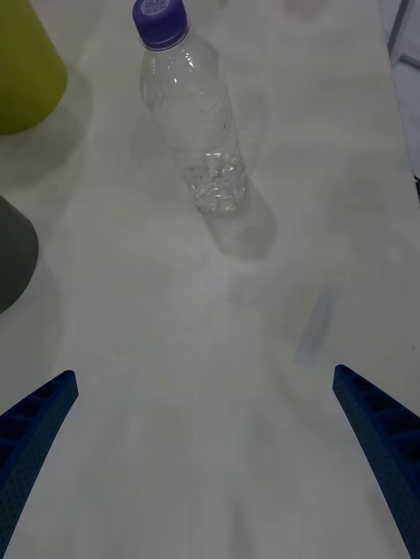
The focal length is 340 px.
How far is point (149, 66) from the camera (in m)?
0.224
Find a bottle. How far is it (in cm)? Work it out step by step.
Location: (195, 123)
Edges: (152, 114), (228, 94)
Apparent size = √((228 - 152)² + (114 - 94)²) = 79 px
Real size ≈ 6.1 cm
Distance from the camera = focal length · real size / apparent size = 340 · 6.1 / 79 = 26.3 cm
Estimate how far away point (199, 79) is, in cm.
22.9
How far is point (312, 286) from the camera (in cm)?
33.4
